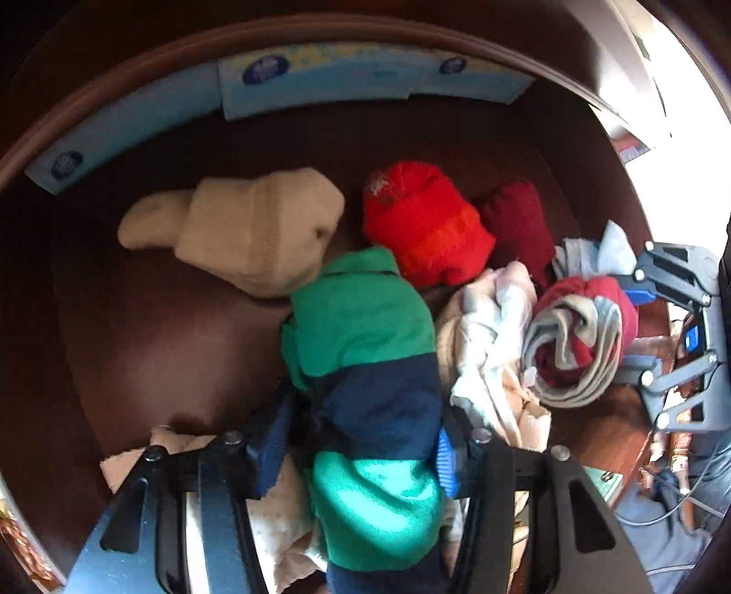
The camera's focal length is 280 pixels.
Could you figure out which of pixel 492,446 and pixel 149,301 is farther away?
pixel 149,301
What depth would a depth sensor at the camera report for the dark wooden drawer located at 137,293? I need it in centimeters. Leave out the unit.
9.5
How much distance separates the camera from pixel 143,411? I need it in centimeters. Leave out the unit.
9.0
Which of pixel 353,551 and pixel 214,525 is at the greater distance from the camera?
pixel 353,551
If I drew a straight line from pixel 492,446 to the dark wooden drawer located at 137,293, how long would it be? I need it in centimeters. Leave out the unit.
14.2
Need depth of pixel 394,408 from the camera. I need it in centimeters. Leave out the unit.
7.4
